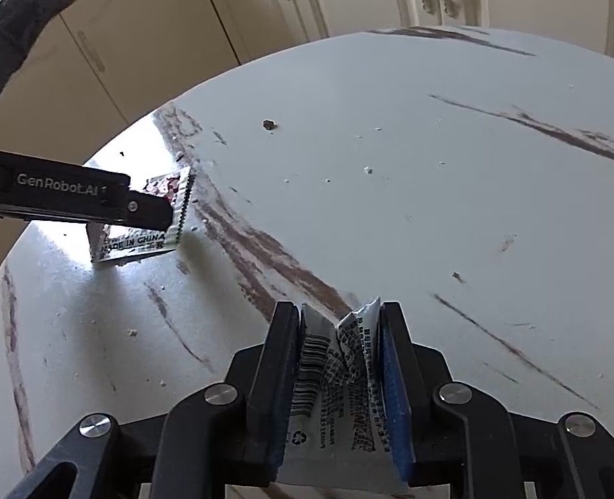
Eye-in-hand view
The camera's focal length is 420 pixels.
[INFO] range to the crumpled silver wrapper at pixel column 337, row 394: 4.4 inches
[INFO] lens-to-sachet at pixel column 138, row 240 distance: 9.3 inches
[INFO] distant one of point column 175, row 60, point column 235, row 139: point column 175, row 60
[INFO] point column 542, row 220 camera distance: 6.4 inches
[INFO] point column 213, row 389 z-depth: 3.2 inches
